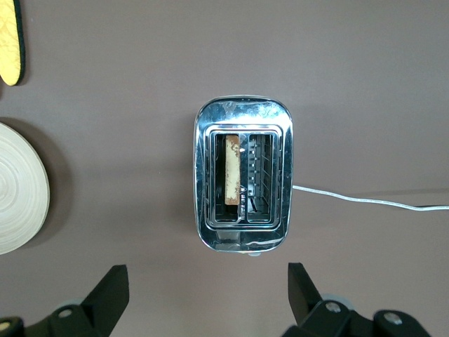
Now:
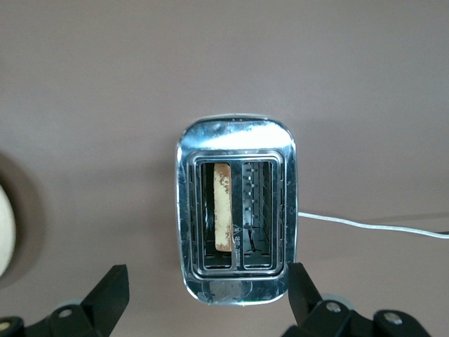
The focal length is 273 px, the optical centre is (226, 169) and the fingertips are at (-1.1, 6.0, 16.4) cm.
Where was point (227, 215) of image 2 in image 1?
[236, 173]
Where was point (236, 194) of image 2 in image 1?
[243, 160]
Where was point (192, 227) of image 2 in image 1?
[206, 186]
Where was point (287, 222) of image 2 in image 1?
[284, 184]
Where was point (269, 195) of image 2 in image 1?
[270, 164]
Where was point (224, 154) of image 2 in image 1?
[234, 127]
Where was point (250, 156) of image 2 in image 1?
[255, 130]
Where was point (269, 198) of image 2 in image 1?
[269, 166]
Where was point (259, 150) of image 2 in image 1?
[262, 125]
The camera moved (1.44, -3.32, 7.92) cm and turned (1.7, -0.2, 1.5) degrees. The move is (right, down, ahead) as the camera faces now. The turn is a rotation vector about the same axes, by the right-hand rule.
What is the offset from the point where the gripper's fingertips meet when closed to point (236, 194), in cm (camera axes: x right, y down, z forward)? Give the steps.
In image 1: (243, 160)
Lens distortion: small
Without the rotation = (243, 160) rotated by (-1.7, 0.2, -1.5) degrees = (244, 168)
Shift in y = 168 - 194 = -26 px
Pixels from centre = 168 - 169 = -1 px
Depth = (focal length * move down - pixels from centre * move ahead) / shift = (273 * (-3.32) - (-1) * 7.92) / (-26) = (-906.36 - (-7.92)) / (-26) = -898.44 / (-26) = 34.6 cm
Right of the camera = (x - centre x) * depth / focal length = (236 - 226) * 34.6 / 273 = 1.3 cm
Down from the camera = (y - centre y) * depth / focal length = (194 - 169) * 34.6 / 273 = 3.2 cm
Offset = (right, down, depth) - fingertips = (1.3, 3.2, 34.6) - (-1.1, 6.0, 16.4) = (2.4, -2.8, 18.2) cm
Would the fingertips close on that exact spot? no
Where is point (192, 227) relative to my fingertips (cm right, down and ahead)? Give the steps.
In image 1: (206, 186)
Lens distortion: small
Without the rotation = (206, 186) rotated by (-1.7, 0.2, -1.5) degrees = (207, 195)
Shift in y = 195 - 227 = -32 px
Pixels from centre = 195 - 169 = 26 px
Depth = (focal length * move down - pixels from centre * move ahead) / shift = (273 * (-3.32) - 26 * 7.92) / (-32) = (-906.36 - 205.92) / (-32) = -1112.28 / (-32) = 34.8 cm
Right of the camera = (x - centre x) * depth / focal length = (192 - 226) * 34.8 / 273 = -4.3 cm
Down from the camera = (y - centre y) * depth / focal length = (227 - 169) * 34.8 / 273 = 7.4 cm
Offset = (right, down, depth) - fingertips = (-4.3, 7.4, 34.8) - (-1.1, 6.0, 16.4) = (-3.2, 1.4, 18.4) cm
Would the fingertips close on that exact spot? no
